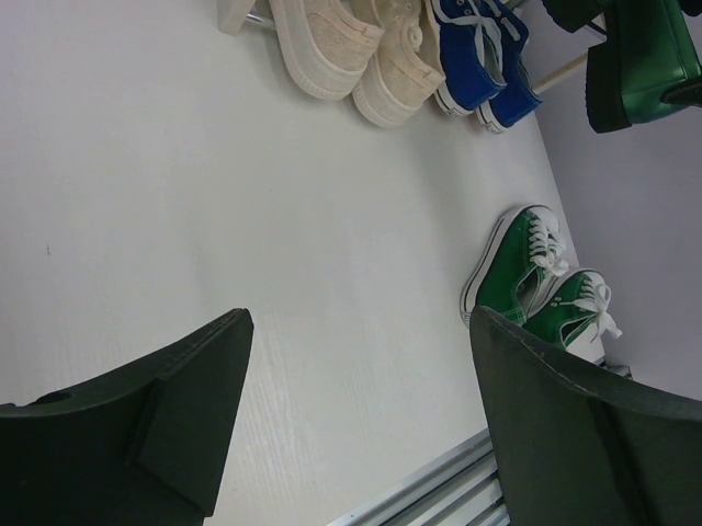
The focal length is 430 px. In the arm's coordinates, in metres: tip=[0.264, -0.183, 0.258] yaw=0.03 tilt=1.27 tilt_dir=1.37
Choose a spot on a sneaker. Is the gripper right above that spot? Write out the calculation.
Sneaker: pixel (327, 46)
Going straight down, the gripper lands at: (181, 368)
Gap right in the picture ~ 0.073 m
Gap up in the picture ~ 0.295 m
Picture right, in the arm's axes = (cos(yaw), sin(yaw)) = (cos(0.03), sin(0.03)) = (1.000, 0.030)
Picture up, in the arm's axes = (-sin(yaw), cos(yaw)) = (-0.030, 1.000)
Move = gap right * picture right + gap up * picture up = 0.073 * (1.000, 0.030) + 0.295 * (-0.030, 1.000) = (0.064, 0.297) m
Target = tip + move = (0.264, -0.183) + (0.064, 0.297) = (0.328, 0.114) m
Length of the move = sqrt(0.064**2 + 0.297**2) = 0.304 m
Lined up (within 0.02 m)? 0.304 >= 0.02, so no
